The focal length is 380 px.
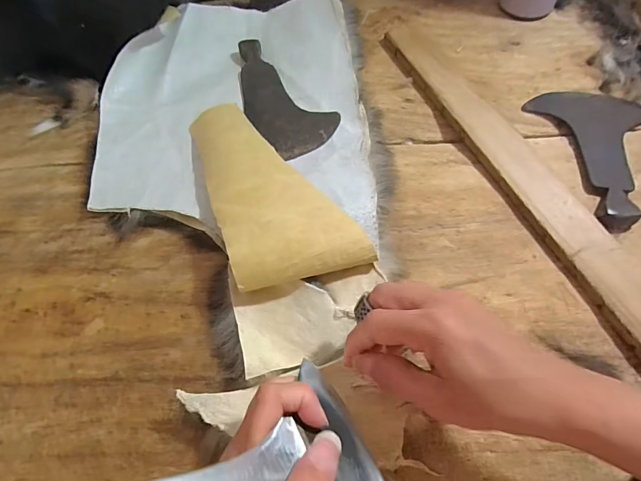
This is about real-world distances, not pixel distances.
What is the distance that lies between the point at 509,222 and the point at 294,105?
0.245 metres

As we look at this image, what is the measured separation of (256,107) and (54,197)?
0.223 meters

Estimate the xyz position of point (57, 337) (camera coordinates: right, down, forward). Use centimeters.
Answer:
(-21.3, 7.9, 31.0)

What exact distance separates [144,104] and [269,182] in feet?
0.641

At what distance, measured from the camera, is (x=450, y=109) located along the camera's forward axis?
0.384m

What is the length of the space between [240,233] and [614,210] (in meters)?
0.312

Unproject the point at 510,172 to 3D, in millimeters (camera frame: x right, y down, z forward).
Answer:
(174, -63, 350)

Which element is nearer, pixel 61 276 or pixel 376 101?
pixel 61 276

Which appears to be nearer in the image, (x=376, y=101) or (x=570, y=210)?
(x=570, y=210)

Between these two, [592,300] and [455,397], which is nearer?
[455,397]

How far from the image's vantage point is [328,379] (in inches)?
10.50

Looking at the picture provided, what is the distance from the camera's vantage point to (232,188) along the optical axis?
1.064ft

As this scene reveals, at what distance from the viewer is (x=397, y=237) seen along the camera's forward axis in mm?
340

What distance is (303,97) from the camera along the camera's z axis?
1.356 ft

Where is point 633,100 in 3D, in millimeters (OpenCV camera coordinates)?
(321, -144, 391)

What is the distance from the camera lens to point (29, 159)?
1.325 feet

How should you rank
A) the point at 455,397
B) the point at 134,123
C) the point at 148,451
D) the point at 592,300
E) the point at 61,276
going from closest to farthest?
the point at 455,397 < the point at 148,451 < the point at 592,300 < the point at 61,276 < the point at 134,123

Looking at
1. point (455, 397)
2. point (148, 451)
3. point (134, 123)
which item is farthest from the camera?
point (134, 123)

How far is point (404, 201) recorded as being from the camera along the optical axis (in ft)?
1.162

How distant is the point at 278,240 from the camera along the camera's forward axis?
293 mm

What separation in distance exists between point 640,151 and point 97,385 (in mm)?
520

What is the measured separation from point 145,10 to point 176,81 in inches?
2.91

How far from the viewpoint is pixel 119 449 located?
0.274 meters
